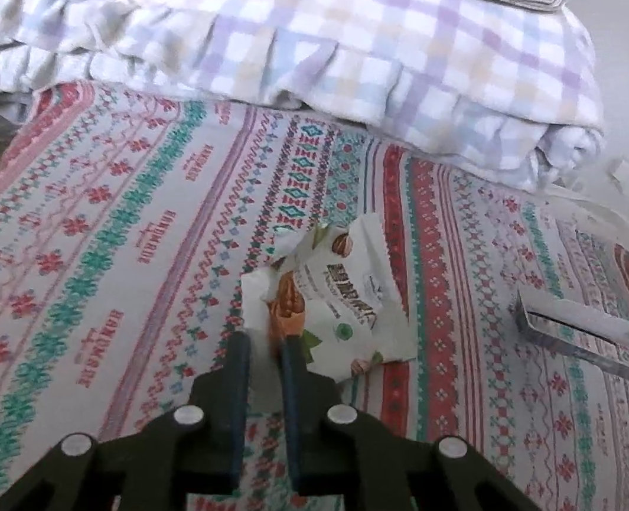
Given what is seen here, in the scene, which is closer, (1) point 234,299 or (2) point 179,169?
(1) point 234,299

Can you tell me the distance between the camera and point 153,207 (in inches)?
7.62

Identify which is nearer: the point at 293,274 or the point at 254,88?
the point at 293,274

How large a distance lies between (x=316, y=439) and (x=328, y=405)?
0.044ft

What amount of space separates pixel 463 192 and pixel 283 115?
0.16 meters

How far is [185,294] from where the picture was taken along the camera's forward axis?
0.16 m

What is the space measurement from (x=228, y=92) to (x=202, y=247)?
0.12 meters

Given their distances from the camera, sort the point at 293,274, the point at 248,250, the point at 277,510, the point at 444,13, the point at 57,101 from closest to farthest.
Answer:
the point at 277,510, the point at 293,274, the point at 248,250, the point at 444,13, the point at 57,101

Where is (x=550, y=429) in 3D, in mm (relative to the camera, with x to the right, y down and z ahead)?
(144, 101, 164)

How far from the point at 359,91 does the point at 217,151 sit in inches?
4.14

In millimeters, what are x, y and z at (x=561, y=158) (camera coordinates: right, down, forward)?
(210, -79, 245)

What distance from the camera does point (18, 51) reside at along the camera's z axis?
0.23 m

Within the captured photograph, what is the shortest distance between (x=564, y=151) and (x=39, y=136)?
416 millimetres

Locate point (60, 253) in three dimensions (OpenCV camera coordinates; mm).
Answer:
(-131, -1, 156)

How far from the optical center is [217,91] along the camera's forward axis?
0.764 feet

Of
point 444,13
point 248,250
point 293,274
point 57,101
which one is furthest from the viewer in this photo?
point 57,101

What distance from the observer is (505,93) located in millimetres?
223

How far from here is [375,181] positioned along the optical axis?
0.863ft

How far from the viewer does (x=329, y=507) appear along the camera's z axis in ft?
0.39

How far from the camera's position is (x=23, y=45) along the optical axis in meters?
0.23

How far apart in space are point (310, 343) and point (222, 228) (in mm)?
90

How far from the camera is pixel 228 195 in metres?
0.21

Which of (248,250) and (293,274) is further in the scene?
(248,250)
